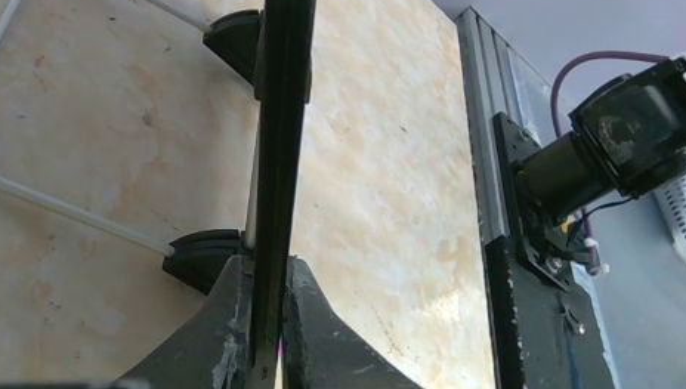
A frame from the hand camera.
[request] From the camera, how far is the point at 139,327?
Options: 0.137 metres | 0.078 metres | 0.241 metres
[reply] 0.241 metres
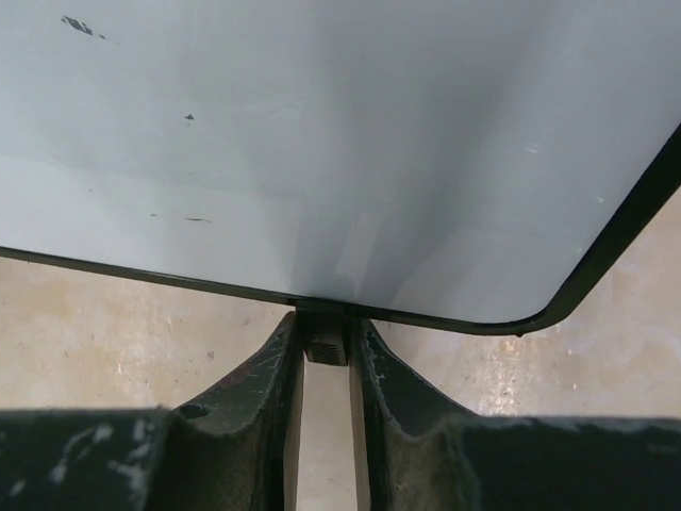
[request] From the camera, how far is the point at 175,261?
Options: 0.082 metres | 0.125 metres | 0.054 metres
[reply] 0.125 metres
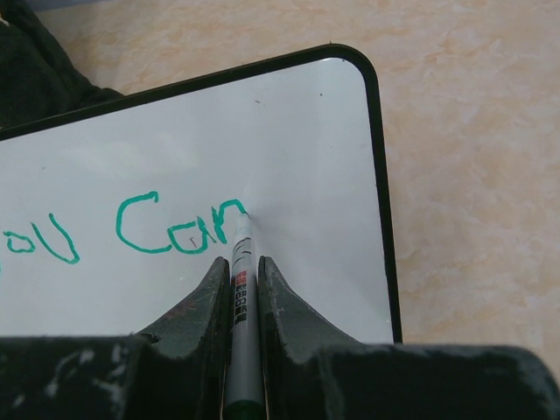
[request] From the camera, how far is the point at 409,317?
Options: 0.153 metres | 0.428 metres | 0.215 metres | 0.303 metres
[reply] 0.303 metres
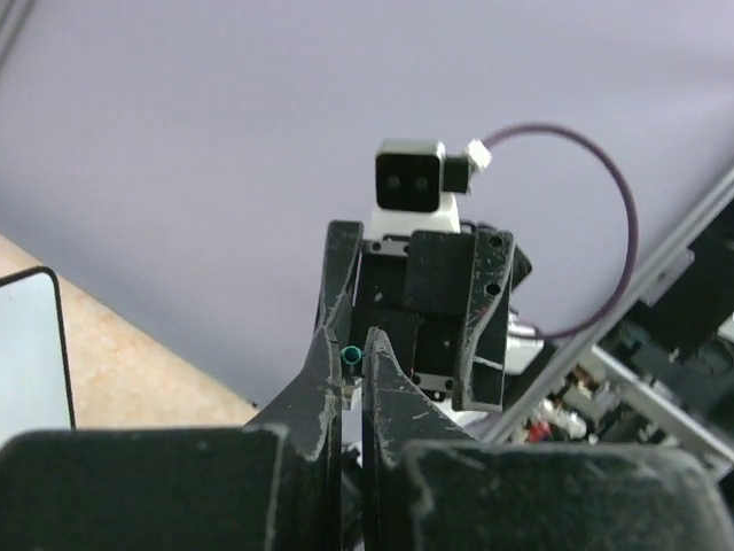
[request] From the camera, how far is the point at 731,139?
Options: 0.766 metres | 1.138 metres | 0.515 metres | 0.347 metres
[reply] 0.766 metres
